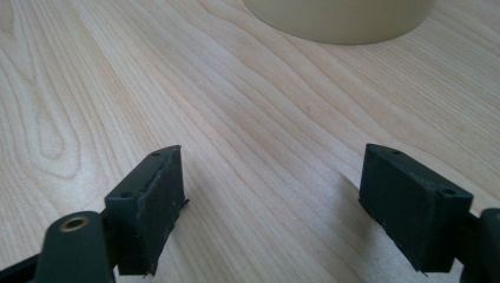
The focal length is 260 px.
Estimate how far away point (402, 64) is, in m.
0.140
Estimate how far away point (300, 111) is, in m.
0.125
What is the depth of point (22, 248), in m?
0.095
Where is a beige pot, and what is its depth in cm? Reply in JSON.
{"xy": [339, 21], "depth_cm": 13.9}
